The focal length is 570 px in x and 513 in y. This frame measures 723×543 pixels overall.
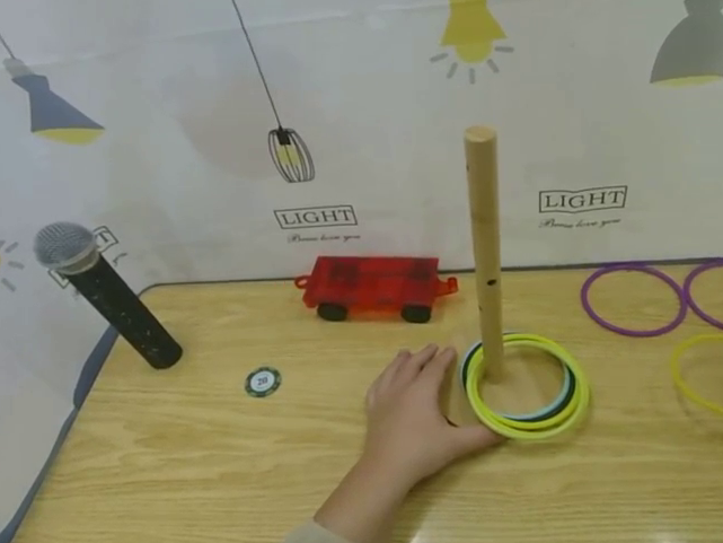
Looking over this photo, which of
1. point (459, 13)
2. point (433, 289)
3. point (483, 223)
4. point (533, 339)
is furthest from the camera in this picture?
point (433, 289)

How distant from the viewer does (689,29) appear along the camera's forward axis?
17.27 inches

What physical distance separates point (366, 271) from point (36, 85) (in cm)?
37.9

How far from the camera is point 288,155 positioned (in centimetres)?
58.3

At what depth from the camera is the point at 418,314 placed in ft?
2.075

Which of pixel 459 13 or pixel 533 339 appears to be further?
pixel 533 339

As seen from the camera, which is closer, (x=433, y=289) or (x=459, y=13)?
(x=459, y=13)

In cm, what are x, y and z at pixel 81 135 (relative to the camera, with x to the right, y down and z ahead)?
(-27.2, -14.9, 57.8)

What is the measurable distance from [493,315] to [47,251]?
1.288 feet

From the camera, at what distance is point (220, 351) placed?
67.7 centimetres

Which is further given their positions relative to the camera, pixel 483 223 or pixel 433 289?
pixel 433 289

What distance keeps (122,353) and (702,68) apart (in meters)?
0.687

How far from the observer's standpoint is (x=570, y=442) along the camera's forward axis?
0.513 m

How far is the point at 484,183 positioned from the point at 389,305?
0.313 m

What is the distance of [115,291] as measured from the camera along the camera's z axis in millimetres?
597

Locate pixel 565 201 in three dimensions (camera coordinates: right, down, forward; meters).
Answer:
(0.219, -0.083, 0.586)

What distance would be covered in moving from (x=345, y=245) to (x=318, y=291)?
0.068 meters

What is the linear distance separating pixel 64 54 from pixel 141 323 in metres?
0.296

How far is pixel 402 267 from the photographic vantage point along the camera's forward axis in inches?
25.94

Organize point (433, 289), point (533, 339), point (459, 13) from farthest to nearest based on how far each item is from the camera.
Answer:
point (433, 289) > point (533, 339) > point (459, 13)

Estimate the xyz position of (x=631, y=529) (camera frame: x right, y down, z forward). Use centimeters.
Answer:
(22.4, 23.7, 45.5)

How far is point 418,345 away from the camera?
62.0 centimetres

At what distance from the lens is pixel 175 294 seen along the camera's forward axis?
0.761 meters
